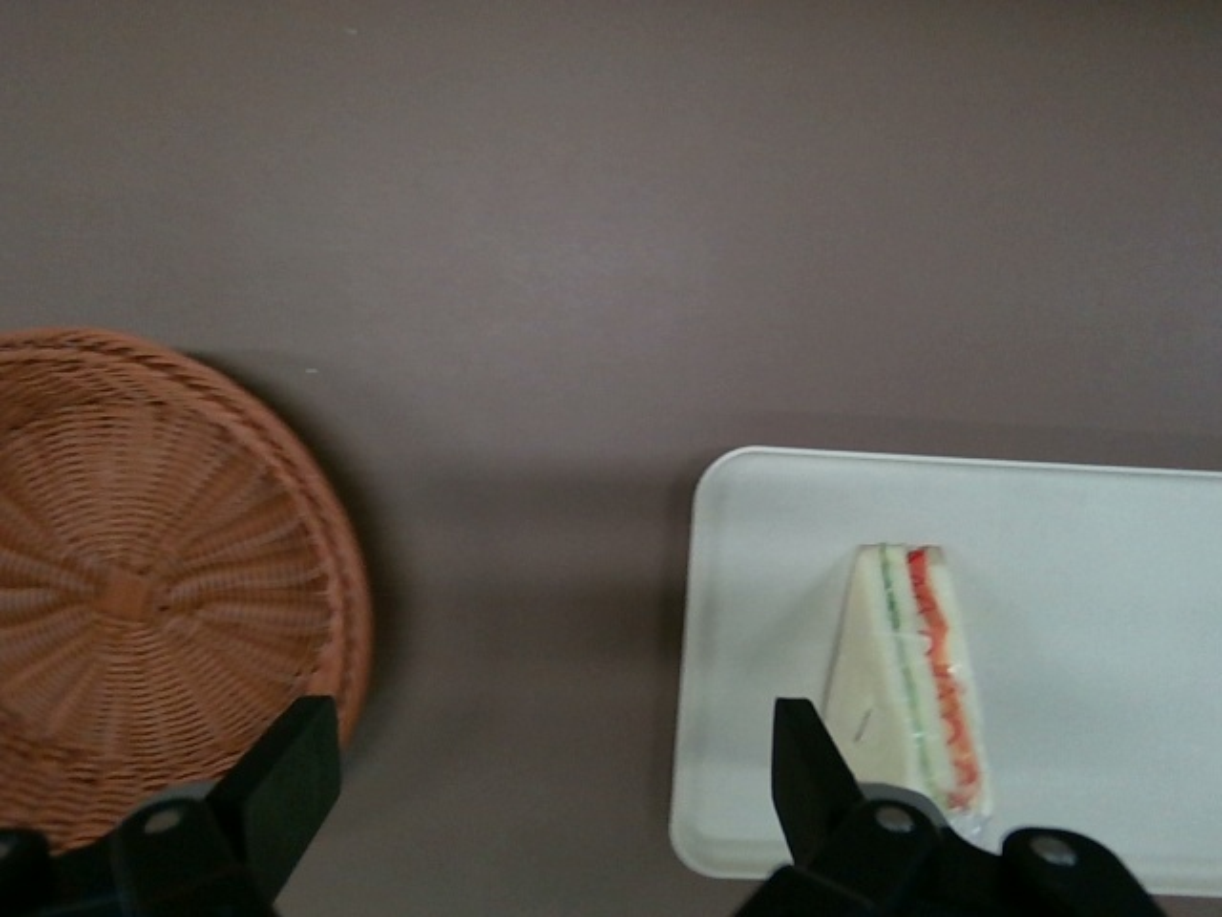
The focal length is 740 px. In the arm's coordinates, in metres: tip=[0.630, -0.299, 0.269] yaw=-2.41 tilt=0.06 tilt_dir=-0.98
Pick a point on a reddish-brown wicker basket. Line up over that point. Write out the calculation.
Reddish-brown wicker basket: at (134, 593)
Where the gripper would land: (588, 512)
Gap right in the image ≈ -0.258 m
Gap up in the image ≈ -0.041 m
Image right, in the arm's axes = (cos(yaw), sin(yaw)) = (cos(-2.41), sin(-2.41)) = (-0.744, -0.668)
Image up, in the arm's axes = (-sin(yaw), cos(yaw)) = (0.668, -0.744)
Move = gap right * image right + gap up * image up = -0.258 * (-0.744, -0.668) + (-0.041) * (0.668, -0.744) = (0.165, 0.203) m
Goal = tip + move = (0.630, -0.299) + (0.165, 0.203) = (0.795, -0.096) m
Length of the move = sqrt(0.165^2 + 0.203^2) = 0.262 m
Lined up already (within 0.02 m)? 0.262 >= 0.02, so no
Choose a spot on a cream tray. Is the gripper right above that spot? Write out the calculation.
Cream tray: at (1108, 574)
Where the gripper would land: (588, 512)
Gap right in the image ≈ 0.307 m
Gap up in the image ≈ -0.041 m
Image right, in the arm's axes = (cos(yaw), sin(yaw)) = (cos(-2.41), sin(-2.41)) = (-0.744, -0.668)
Image up, in the arm's axes = (-sin(yaw), cos(yaw)) = (0.668, -0.744)
Move = gap right * image right + gap up * image up = 0.307 * (-0.744, -0.668) + (-0.041) * (0.668, -0.744) = (-0.256, -0.175) m
Goal = tip + move = (0.630, -0.299) + (-0.256, -0.175) = (0.374, -0.474) m
Length of the move = sqrt((-0.256)^2 + (-0.175)^2) = 0.310 m
Lined up (within 0.02 m)? 0.310 >= 0.02, so no
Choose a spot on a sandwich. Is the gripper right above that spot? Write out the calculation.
Sandwich: at (915, 660)
Where the gripper would land: (588, 512)
Gap right in the image ≈ 0.170 m
Gap up in the image ≈ -0.071 m
Image right, in the arm's axes = (cos(yaw), sin(yaw)) = (cos(-2.41), sin(-2.41)) = (-0.744, -0.668)
Image up, in the arm's axes = (-sin(yaw), cos(yaw)) = (0.668, -0.744)
Move = gap right * image right + gap up * image up = 0.170 * (-0.744, -0.668) + (-0.071) * (0.668, -0.744) = (-0.174, -0.061) m
Goal = tip + move = (0.630, -0.299) + (-0.174, -0.061) = (0.456, -0.360) m
Length of the move = sqrt((-0.174)^2 + (-0.061)^2) = 0.184 m
Lined up (within 0.02 m)? 0.184 >= 0.02, so no
